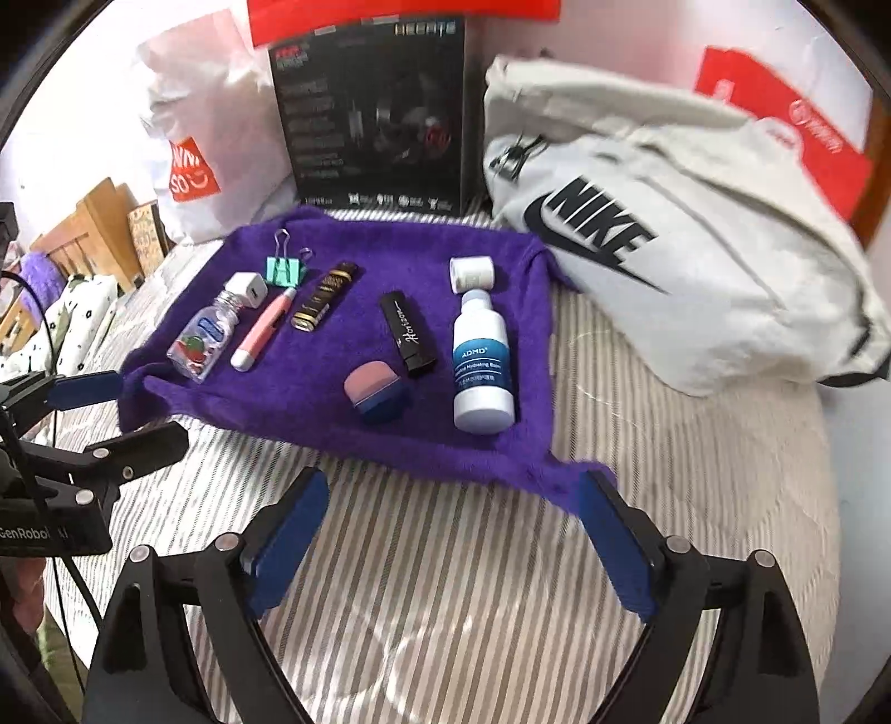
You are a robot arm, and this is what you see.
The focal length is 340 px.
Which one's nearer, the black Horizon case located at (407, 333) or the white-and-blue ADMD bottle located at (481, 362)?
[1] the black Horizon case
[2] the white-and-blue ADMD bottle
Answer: 2
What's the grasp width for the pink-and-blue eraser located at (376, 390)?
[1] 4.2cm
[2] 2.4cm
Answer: 1
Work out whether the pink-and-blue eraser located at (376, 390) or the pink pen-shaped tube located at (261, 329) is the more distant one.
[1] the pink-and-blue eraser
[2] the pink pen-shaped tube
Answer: 2
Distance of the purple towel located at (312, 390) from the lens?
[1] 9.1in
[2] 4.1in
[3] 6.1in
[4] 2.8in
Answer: 1
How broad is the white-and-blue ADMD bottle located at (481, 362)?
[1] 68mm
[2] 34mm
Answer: 2
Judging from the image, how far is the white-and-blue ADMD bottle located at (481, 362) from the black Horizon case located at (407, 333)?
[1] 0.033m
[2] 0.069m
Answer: 2
